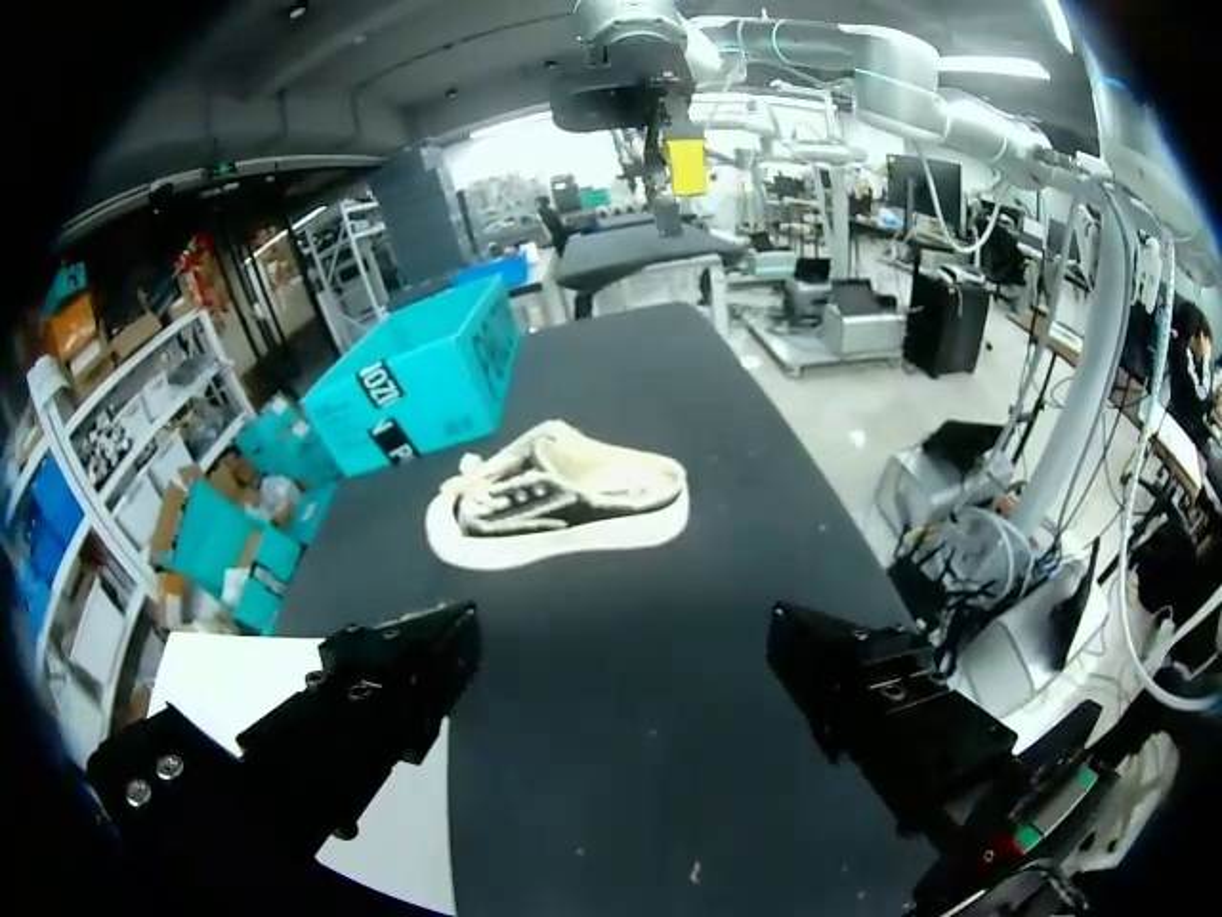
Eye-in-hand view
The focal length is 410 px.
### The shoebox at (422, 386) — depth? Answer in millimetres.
487mm.

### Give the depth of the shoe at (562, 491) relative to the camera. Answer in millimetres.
315mm.

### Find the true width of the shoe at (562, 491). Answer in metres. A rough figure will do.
0.12m.

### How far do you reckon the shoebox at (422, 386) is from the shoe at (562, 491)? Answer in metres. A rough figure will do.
0.31m.

